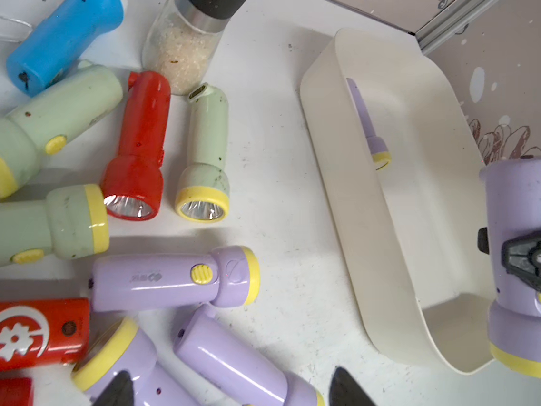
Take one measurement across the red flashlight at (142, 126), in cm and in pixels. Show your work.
Actual span ≈ 12.0 cm
Opposite edges: (125, 219), (153, 72)
Apparent span = √((153 - 125)² + (219 - 72)²) = 150 px
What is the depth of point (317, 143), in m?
0.389
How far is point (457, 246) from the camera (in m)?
0.468
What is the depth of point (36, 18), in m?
0.278
